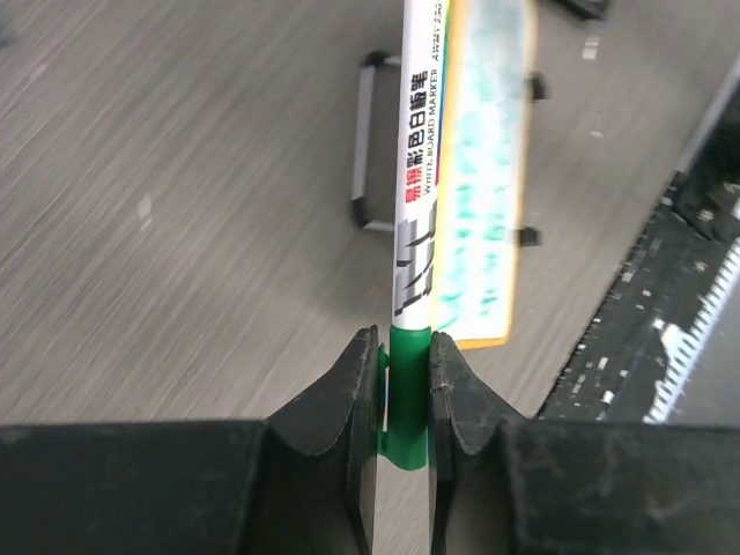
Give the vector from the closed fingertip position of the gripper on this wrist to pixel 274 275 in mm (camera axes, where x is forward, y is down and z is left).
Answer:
(263, -20, 85)

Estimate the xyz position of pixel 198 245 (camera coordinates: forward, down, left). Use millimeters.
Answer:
(400, -25, 132)

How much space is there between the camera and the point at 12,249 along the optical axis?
37.2 centimetres

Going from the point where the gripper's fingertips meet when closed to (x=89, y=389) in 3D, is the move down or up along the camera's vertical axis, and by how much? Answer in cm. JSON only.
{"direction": "down", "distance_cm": 6.3}

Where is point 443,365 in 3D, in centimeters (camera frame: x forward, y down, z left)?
(10.9, 2.0, -1.6)

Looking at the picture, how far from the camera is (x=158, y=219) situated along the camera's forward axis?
39.5 centimetres

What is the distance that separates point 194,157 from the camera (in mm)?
403

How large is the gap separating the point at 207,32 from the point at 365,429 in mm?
410

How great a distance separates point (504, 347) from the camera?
454 millimetres

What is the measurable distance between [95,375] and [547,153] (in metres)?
0.431

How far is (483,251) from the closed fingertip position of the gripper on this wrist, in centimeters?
23.3

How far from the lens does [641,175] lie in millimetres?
499

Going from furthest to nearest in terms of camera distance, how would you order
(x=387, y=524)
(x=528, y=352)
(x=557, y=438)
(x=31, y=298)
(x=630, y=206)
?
(x=630, y=206) → (x=528, y=352) → (x=387, y=524) → (x=31, y=298) → (x=557, y=438)

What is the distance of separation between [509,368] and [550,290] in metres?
0.085

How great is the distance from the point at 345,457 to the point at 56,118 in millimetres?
413

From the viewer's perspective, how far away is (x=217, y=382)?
398 mm

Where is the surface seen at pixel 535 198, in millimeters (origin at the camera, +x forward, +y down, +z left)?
(469, -76, -160)

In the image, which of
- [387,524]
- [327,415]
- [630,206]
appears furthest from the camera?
[630,206]

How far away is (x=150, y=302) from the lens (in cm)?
39.1

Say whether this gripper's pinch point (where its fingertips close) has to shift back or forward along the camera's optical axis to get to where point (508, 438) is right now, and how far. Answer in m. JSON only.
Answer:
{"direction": "back", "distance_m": 0.111}

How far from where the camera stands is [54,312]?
376mm

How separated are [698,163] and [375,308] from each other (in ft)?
1.270

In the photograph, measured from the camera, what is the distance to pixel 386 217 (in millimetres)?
435

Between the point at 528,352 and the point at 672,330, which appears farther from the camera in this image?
the point at 672,330

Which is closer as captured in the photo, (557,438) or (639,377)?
(557,438)

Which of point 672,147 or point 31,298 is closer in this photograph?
point 31,298

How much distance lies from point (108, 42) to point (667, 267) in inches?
21.54
